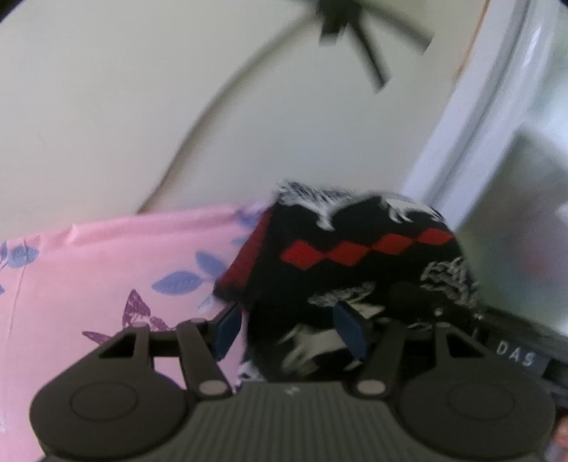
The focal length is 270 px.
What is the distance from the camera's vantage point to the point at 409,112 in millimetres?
299

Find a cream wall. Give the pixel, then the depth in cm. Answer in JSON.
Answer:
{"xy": [106, 106], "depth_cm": 15.7}

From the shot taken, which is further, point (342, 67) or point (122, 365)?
point (342, 67)

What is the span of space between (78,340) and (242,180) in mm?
211

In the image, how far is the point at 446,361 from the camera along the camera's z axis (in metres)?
0.060

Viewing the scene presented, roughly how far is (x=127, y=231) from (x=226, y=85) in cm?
16.1

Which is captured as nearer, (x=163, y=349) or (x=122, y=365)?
(x=122, y=365)

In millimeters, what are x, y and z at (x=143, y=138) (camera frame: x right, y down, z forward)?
(-116, -77, 191)

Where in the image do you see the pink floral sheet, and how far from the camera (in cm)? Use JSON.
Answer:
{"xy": [106, 268], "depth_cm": 20.2}

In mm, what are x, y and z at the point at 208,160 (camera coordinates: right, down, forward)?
(-69, -65, 234)

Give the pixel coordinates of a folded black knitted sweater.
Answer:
(357,249)

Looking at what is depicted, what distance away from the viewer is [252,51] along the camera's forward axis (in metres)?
0.183

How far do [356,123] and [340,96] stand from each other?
0.144 feet

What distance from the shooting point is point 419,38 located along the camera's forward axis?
0.739ft

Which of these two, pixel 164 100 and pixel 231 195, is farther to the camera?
pixel 231 195

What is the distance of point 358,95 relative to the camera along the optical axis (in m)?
0.254

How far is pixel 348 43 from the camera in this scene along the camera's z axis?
20.7 cm

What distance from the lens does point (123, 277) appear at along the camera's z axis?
201 millimetres

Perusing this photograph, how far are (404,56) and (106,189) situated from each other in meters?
0.339

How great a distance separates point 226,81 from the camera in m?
0.193
